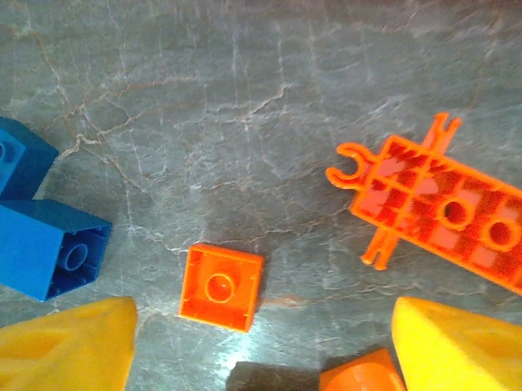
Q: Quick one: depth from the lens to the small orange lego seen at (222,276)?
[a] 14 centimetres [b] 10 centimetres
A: a
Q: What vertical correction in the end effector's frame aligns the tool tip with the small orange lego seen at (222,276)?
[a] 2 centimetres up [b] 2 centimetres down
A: b
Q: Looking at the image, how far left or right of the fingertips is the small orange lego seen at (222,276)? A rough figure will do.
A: 2 centimetres left
